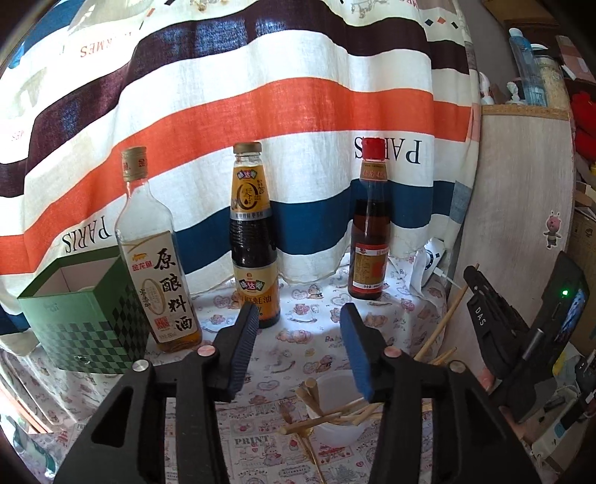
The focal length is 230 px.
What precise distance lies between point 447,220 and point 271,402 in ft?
1.471

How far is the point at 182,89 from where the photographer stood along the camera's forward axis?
0.191 metres

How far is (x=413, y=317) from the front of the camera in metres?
0.350

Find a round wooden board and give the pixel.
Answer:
(521, 223)

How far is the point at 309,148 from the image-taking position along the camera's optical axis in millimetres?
228

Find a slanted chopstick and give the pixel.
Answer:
(443, 324)

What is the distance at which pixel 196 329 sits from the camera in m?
0.269

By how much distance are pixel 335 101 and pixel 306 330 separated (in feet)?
0.991

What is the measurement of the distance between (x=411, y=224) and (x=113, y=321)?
0.413 metres

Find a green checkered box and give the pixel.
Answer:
[82, 316]

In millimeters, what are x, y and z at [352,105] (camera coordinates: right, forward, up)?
(81, 282, 212)

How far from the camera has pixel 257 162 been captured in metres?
0.243

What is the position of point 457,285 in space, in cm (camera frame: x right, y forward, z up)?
(29.9, 34.7, -6.9)

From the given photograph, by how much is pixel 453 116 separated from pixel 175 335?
51.7cm

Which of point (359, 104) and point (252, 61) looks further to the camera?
point (359, 104)

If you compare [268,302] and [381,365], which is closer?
[381,365]

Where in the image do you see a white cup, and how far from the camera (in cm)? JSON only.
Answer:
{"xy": [331, 387], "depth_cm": 27.3}

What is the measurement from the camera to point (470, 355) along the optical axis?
310 mm

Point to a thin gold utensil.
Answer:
[310, 450]

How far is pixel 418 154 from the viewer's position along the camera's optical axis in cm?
26.2

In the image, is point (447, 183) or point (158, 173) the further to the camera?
point (447, 183)

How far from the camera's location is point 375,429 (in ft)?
0.864
